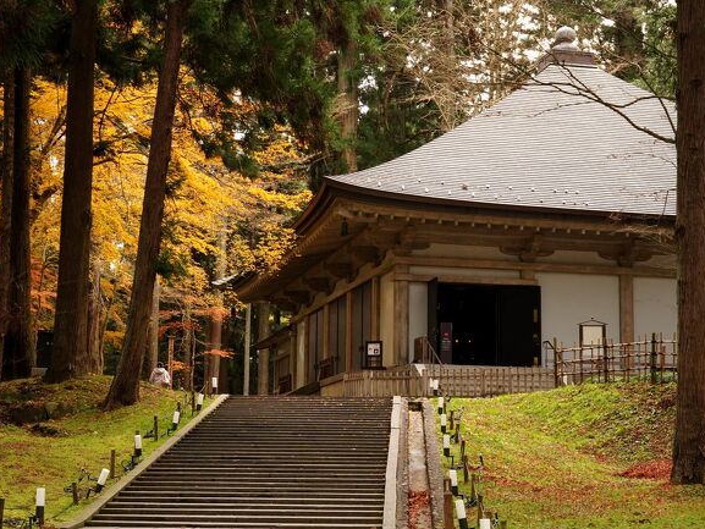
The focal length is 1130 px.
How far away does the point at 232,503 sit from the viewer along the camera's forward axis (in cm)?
1419

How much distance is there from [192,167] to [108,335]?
15.8m

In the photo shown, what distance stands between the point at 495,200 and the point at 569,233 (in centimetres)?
248

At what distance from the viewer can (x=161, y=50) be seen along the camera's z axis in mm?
22813

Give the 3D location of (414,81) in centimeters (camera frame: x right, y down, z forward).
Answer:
(242, -712, 4374)

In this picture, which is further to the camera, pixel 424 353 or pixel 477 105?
pixel 477 105

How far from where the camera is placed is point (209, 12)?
2135cm

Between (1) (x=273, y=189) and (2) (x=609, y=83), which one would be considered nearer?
(2) (x=609, y=83)

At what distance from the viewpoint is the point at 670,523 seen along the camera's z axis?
39.4 feet

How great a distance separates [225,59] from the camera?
73.2ft

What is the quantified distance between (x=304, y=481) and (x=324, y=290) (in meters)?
18.4

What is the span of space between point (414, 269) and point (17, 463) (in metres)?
11.9

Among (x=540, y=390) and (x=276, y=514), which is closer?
(x=276, y=514)

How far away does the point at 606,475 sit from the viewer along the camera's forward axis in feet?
52.8

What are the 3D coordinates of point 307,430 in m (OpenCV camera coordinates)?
(-0.75, 2.76, 18.68)

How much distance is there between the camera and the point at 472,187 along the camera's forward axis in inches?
996

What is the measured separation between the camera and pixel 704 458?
46.5ft

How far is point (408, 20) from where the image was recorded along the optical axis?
40.3 metres

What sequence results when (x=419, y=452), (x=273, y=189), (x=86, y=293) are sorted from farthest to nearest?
(x=273, y=189)
(x=86, y=293)
(x=419, y=452)

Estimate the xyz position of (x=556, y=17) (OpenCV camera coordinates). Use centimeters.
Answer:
(736, -891, 4066)

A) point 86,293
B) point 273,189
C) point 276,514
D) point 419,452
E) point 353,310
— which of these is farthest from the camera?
point 273,189

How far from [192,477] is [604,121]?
60.2 feet

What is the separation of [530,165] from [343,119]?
47.3ft
